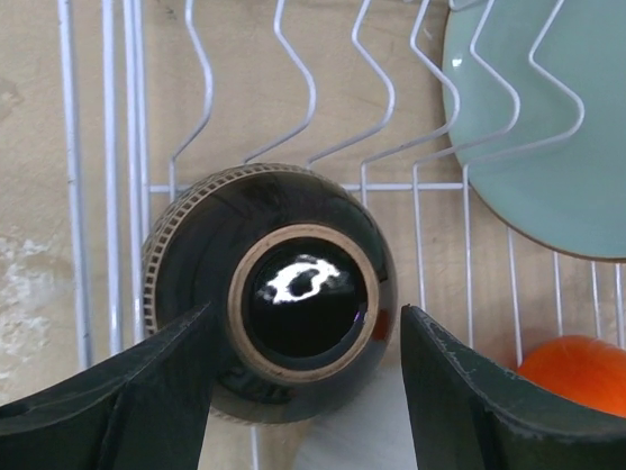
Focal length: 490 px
- i need the depth for the point at (12, 325)
A: 14 cm
B: 21 cm
- B: 21 cm
- Tell me the distance from the viewpoint to the point at (472, 83).
A: 59 cm
B: 26 cm
C: 90 cm
D: 39 cm
- B: 26 cm
- distance camera the point at (194, 41)
A: 45 cm
B: 24 cm
- B: 24 cm
